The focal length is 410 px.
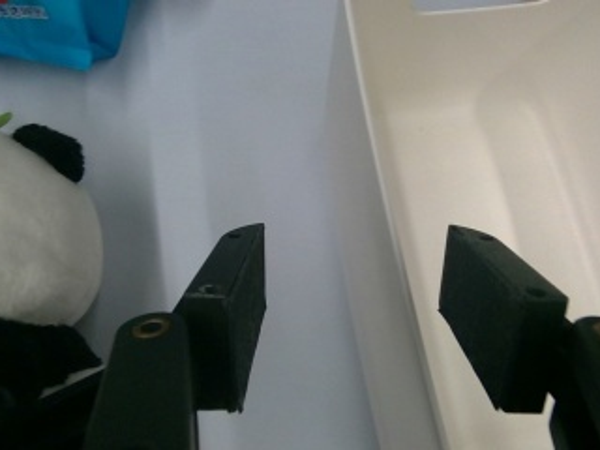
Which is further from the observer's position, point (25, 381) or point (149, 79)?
point (149, 79)

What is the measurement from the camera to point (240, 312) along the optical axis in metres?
0.08

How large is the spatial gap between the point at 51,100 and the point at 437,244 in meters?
0.28

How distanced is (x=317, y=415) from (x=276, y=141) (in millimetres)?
177

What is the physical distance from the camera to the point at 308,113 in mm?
287

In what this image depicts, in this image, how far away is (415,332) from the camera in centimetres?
9.0

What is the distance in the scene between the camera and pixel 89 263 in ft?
0.65

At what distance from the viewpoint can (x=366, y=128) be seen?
12.8cm

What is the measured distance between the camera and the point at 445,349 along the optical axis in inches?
9.72

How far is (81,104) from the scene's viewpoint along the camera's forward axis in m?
0.28

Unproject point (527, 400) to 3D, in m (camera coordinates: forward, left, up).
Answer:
(0.074, -0.042, -0.033)

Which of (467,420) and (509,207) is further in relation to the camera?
(509,207)

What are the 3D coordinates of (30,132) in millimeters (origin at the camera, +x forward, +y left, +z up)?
(205, 133, 46)

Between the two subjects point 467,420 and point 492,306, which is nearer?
point 492,306

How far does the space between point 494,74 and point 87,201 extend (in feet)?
0.86

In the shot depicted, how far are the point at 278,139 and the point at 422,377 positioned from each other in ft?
0.71

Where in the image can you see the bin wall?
[387,216]

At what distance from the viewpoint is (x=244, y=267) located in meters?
0.08
